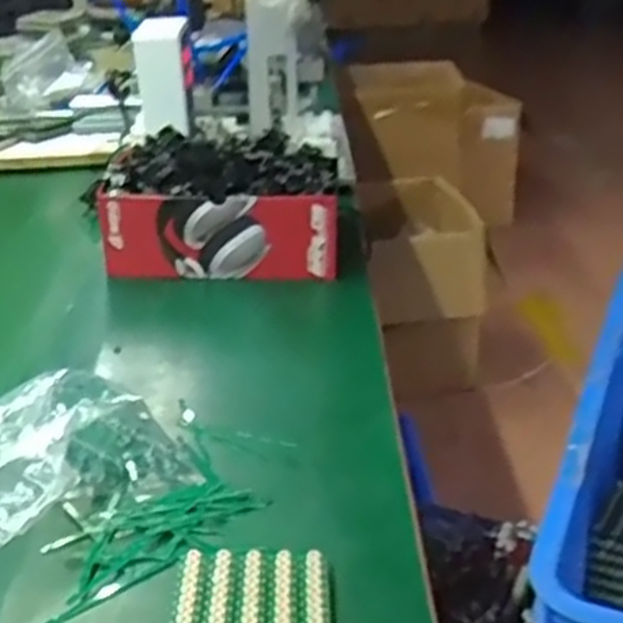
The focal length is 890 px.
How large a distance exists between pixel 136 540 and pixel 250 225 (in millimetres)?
410

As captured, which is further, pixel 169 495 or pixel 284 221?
pixel 284 221

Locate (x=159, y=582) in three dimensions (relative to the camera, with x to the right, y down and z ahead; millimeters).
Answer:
(-91, 163, 526)

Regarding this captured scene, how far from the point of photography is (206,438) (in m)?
0.65

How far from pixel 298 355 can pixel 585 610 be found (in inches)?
12.74

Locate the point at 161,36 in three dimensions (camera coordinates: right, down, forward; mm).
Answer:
(-181, -329, 1063)

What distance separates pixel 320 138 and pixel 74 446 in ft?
2.48

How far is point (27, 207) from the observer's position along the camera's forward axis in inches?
53.07

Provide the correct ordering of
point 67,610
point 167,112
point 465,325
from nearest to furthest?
point 67,610, point 167,112, point 465,325

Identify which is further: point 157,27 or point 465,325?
point 465,325

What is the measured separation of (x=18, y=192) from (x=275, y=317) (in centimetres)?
66.1

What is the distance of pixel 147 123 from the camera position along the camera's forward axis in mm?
1084

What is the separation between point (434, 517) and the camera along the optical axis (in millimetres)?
1102

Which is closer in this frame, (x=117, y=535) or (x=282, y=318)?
(x=117, y=535)

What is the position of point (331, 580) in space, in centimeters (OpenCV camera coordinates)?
(1.1, 15.6, 51.4)

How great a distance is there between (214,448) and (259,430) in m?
0.04

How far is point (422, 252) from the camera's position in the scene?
1.88 metres

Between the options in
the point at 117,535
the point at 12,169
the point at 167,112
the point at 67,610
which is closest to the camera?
the point at 67,610

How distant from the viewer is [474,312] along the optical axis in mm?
2030

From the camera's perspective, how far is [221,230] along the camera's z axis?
889 mm

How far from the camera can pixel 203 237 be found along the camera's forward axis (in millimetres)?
888

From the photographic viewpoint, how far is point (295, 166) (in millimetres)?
923

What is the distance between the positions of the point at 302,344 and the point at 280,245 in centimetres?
13.7
